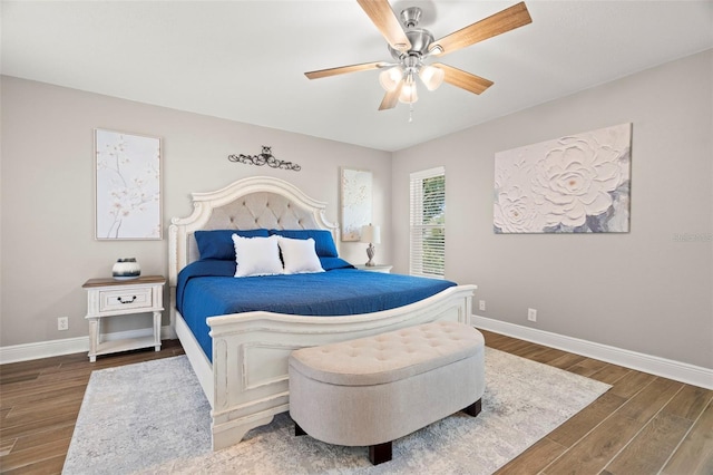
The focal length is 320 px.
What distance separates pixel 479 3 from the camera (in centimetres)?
186

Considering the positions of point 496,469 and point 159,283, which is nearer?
point 496,469

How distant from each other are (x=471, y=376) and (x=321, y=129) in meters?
3.34

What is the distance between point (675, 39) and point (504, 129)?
153cm

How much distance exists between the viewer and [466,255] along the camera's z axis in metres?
4.10

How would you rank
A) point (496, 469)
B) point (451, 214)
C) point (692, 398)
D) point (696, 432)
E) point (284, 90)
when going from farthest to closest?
point (451, 214), point (284, 90), point (692, 398), point (696, 432), point (496, 469)

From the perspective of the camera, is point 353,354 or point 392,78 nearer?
point 353,354

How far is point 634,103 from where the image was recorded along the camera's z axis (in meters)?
2.69

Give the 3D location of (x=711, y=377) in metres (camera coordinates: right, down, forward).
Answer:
(2.53, 1.00, 2.31)

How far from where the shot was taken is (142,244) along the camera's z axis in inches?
131

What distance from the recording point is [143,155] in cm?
330

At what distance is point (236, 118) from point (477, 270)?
134 inches

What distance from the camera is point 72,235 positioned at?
3016 mm

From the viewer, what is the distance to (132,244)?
10.8ft

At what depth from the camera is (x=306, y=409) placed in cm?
159

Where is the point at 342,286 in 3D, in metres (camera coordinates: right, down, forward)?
(-0.11, 0.37, 2.45)

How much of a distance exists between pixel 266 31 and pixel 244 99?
119 cm

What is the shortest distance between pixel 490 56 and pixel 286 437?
288 centimetres

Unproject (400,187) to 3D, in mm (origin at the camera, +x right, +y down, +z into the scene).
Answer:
(698, -786, 5125)

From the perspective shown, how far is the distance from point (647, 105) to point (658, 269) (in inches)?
52.1

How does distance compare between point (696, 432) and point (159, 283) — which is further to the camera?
point (159, 283)

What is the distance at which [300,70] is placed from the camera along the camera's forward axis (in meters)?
2.63

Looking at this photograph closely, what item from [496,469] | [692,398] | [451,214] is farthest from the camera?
[451,214]
